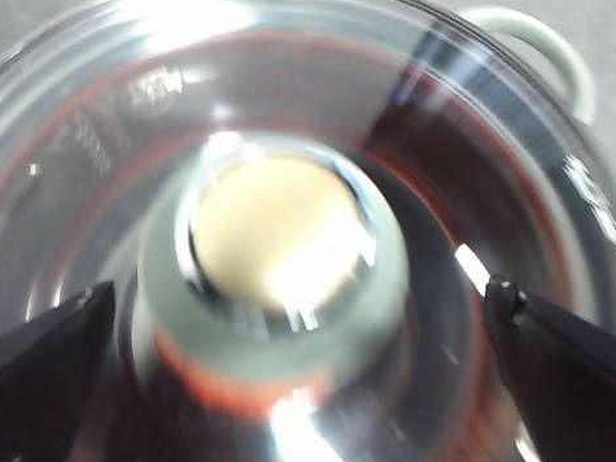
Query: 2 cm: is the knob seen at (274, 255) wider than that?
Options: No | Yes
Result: Yes
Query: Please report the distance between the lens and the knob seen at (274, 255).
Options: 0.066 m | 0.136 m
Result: 0.136 m
